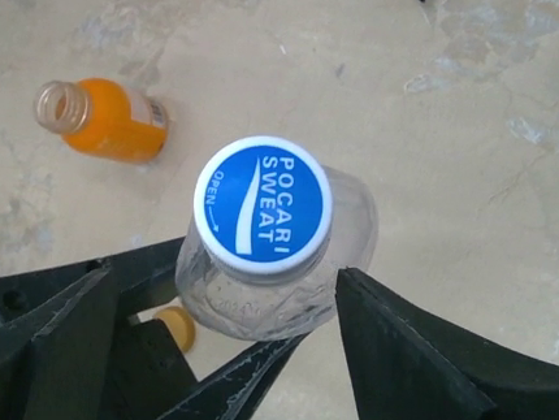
(1) Against the blue cap located at [261, 203], is the squat orange bottle positioned right or left in this shot?
Solution: left
(2) Tell me whether the blue cap located at [261, 203] needs to go down or up in the image to reach the squat orange bottle.
Solution: up
(3) With respect to the squat orange bottle, where is the blue cap located at [261, 203] in depth from the camera: farther or closer?
Solution: closer
